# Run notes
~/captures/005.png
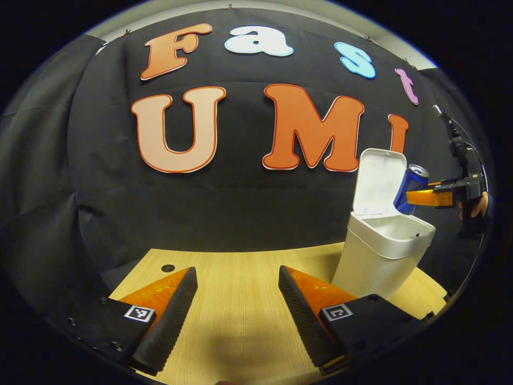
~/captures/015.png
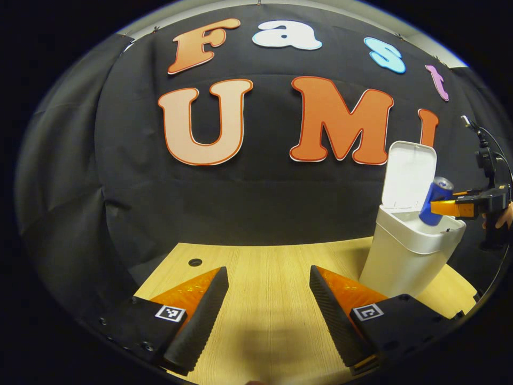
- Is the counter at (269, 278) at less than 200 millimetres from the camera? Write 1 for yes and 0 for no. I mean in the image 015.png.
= 0
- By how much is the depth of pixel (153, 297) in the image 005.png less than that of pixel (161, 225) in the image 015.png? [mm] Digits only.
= 516
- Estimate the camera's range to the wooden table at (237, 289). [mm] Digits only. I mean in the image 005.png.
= 438
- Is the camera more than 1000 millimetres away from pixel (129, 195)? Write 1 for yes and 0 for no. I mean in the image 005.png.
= 0
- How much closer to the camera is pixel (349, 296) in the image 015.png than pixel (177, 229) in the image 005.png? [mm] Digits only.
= 477
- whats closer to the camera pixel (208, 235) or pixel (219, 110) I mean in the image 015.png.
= pixel (219, 110)
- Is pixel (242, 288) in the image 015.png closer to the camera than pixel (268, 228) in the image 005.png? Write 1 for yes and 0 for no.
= 1
